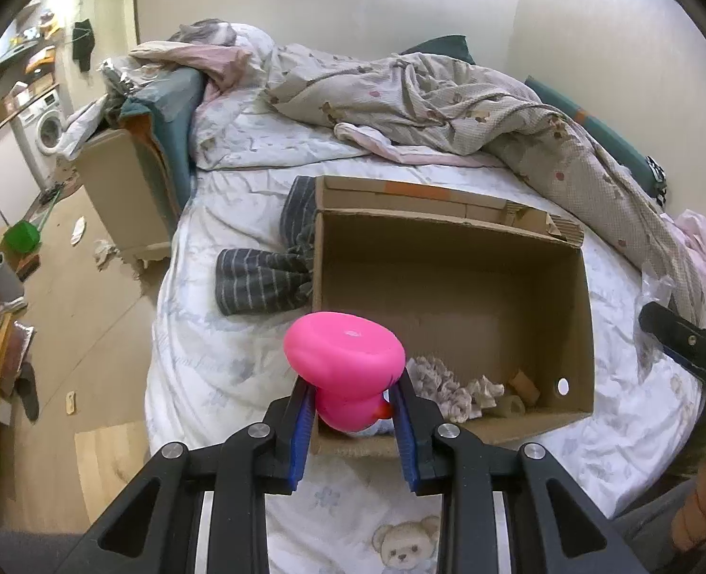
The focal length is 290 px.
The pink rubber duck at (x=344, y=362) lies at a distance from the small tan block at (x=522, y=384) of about 31 centimetres.
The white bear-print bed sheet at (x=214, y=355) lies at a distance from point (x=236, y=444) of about 26 centimetres.
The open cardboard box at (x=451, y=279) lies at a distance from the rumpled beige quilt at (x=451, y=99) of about 59 centimetres.
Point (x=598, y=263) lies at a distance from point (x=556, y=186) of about 22 centimetres.
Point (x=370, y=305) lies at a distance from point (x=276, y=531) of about 26 centimetres.
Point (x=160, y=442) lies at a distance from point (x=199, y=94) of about 64 centimetres.
